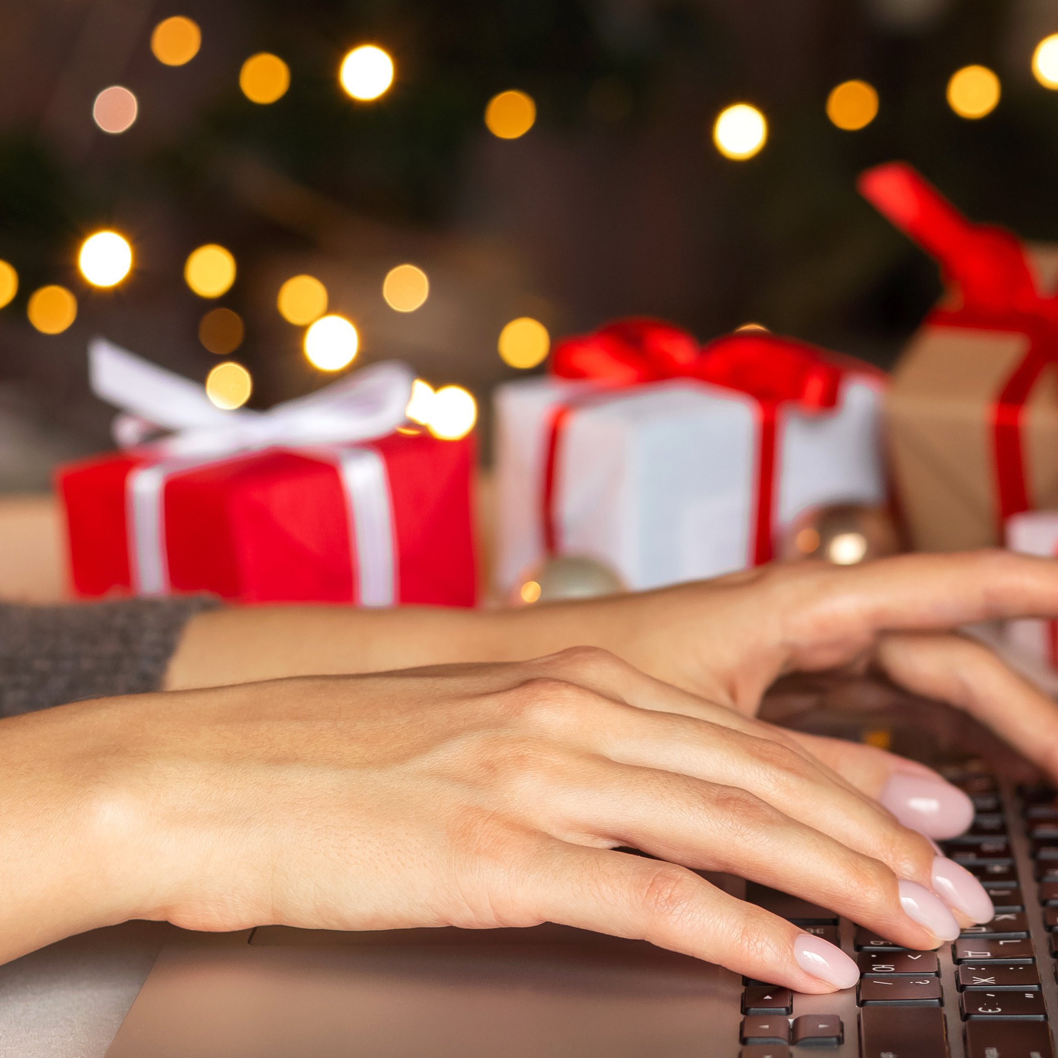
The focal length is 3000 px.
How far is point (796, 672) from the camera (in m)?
0.63
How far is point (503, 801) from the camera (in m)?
0.51
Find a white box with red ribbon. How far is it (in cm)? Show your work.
Position in the image: (679, 451)
Opposite edges: (498, 480), (883, 419)
Size in pixels = √((883 - 498)² + (480 - 419)²) = 390 px
True size ≈ 9.8 cm
Depth = focal length × true size / size in pixels = 3000 × 9.8 / 390 = 75.4 cm
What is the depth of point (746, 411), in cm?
75.6
